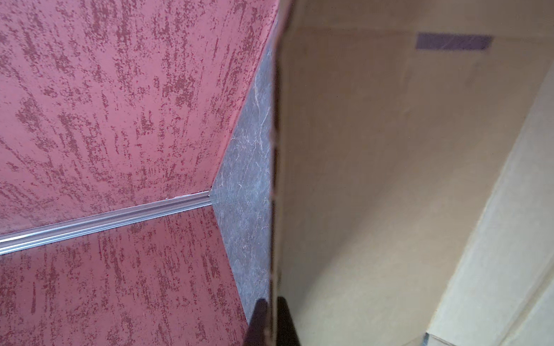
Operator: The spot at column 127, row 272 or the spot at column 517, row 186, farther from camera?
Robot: The spot at column 127, row 272.
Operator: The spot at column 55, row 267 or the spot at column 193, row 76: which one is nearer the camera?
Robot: The spot at column 193, row 76.
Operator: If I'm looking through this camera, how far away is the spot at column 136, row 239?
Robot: 0.664 metres.
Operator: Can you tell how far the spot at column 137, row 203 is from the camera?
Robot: 0.667 metres.
